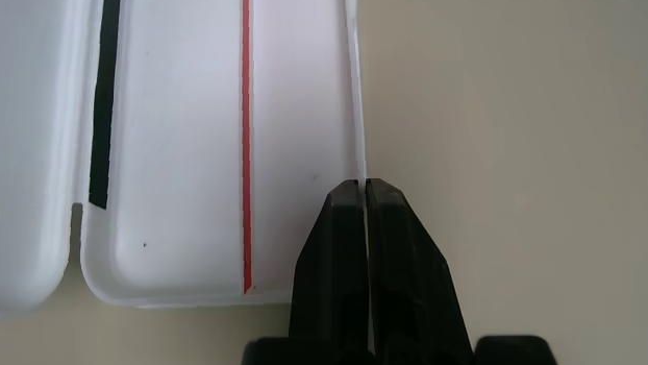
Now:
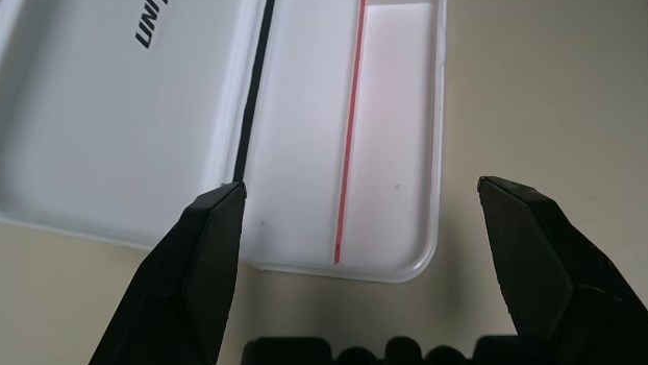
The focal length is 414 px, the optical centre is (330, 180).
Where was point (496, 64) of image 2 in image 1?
[636, 52]
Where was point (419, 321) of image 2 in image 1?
out of view
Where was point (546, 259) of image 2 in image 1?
on the gripper
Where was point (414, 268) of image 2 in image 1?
hidden
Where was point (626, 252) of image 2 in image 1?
out of view
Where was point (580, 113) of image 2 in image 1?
out of view
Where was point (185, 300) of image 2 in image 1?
on the gripper
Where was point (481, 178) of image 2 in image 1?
on the gripper
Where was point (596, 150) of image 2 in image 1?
out of view
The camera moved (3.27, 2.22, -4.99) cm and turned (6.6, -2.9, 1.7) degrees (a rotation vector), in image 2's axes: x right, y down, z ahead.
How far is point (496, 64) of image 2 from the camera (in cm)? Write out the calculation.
In image 1: (636, 52)
Lens distortion: small
With the camera's turn undone = (636, 52) rotated by (-6.6, 2.9, -1.7) degrees = (656, 89)
Disparity in x = 656 − 496 = 160 px
Pixels from centre = 656 − 330 = 326 px
Depth = (focal length × move right − pixels from centre × move ahead) / disparity = (414 × 3.27 − 326 × (-4.99)) / 160 = (1353.78 − (-1626.74)) / 160 = 2980.52 / 160 = 18.6 cm
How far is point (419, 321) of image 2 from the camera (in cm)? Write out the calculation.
In image 1: out of view, so can't triangulate
Depth ≈ 15.2 cm
